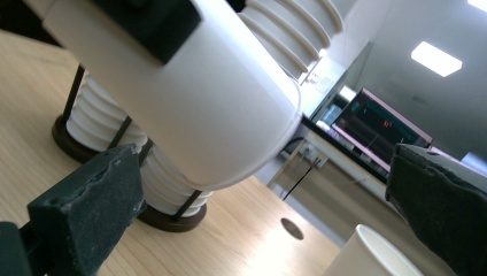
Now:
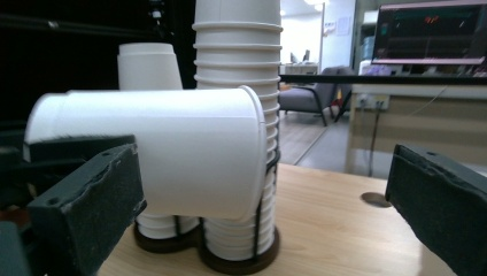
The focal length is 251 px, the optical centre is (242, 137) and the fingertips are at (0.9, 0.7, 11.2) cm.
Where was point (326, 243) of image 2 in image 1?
[240, 239]
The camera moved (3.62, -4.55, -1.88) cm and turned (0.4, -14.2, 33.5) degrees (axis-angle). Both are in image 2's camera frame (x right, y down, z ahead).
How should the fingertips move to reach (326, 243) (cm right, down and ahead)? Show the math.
Same point in image 1: (240, 239)
Lens distortion: small
Without the rotation = (240, 239) rotated by (-0.4, 14.2, -33.5) degrees = (362, 212)
Shift in x = 362 - 326 = 36 px
Pixels from centre = 362 - 242 = 120 px
Depth = (focal length * move right - pixels from centre * move ahead) / shift = (251 * 3.62 - 120 * (-1.88)) / 36 = (908.62 - (-225.6)) / 36 = 1134.22 / 36 = 31.5 cm
Right of the camera = (x - centre x) * depth / focal length = (326 - 242) * 31.5 / 251 = 10.5 cm
Down from the camera = (y - centre y) * depth / focal length = (243 - 137) * 31.5 / 251 = 13.3 cm
From the fingertips = (right, down, depth) - fingertips = (10.5, 13.3, 31.5) - (0.9, 0.7, 11.2) = (9.6, 12.6, 20.3) cm
Would the fingertips close on that exact spot? no
